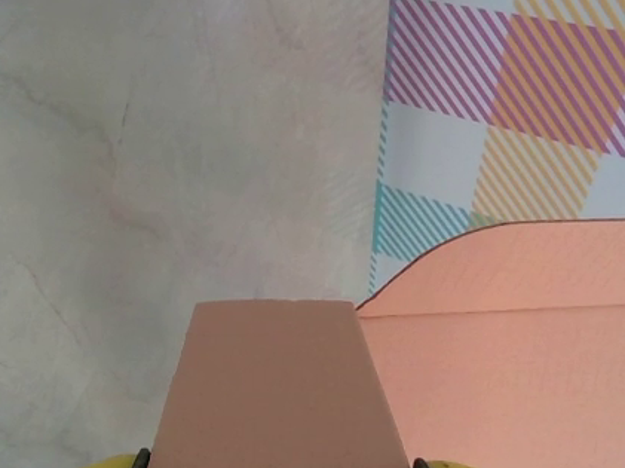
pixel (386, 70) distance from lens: 49 centimetres
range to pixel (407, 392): 16 centimetres
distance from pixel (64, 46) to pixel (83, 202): 6 centimetres
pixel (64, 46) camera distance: 21 centimetres
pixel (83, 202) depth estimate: 24 centimetres
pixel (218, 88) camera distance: 29 centimetres
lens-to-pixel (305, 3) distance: 34 centimetres
